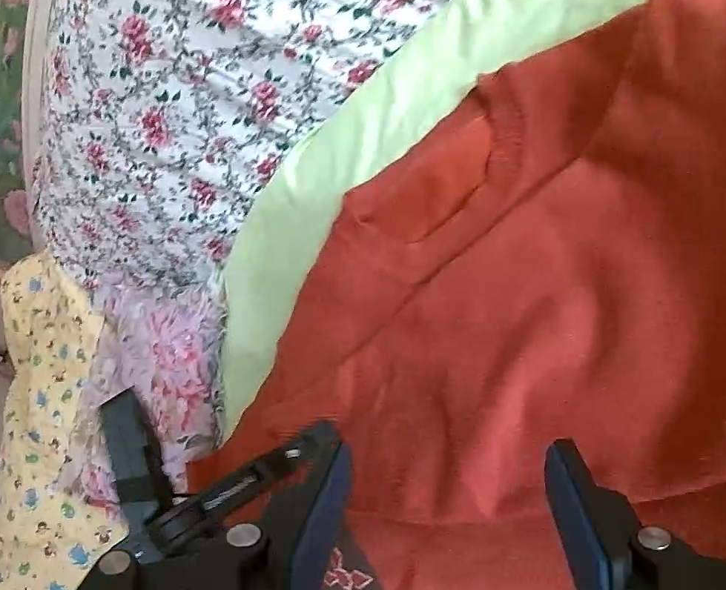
Depth difference? the spot at column 102, row 163 vs. the spot at column 691, row 48. Give it in cm. Roughly is fine. Answer in JSON.
=> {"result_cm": 33}
Is the spot at column 561, row 1 less than 35 cm away from where the picture was taken? Answer in JSON.
=> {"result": true}
Estimate the distance from the camera to the spot at column 219, row 338. Give it in cm. Roughly is fine. Answer in JSON.
=> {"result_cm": 63}
Camera distance of the spot at column 99, row 470 (cm)? Roughly is fine. Answer in JSON.
=> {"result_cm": 58}
Which of the spot at column 266, row 66 or the spot at column 658, row 104 is the shorter distance from the camera? Answer in JSON.
=> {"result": "spot at column 658, row 104"}
What distance separates the spot at column 99, row 470 from the spot at column 219, row 338 (cm)? Roughly is fine. Answer in JSON.
=> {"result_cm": 29}
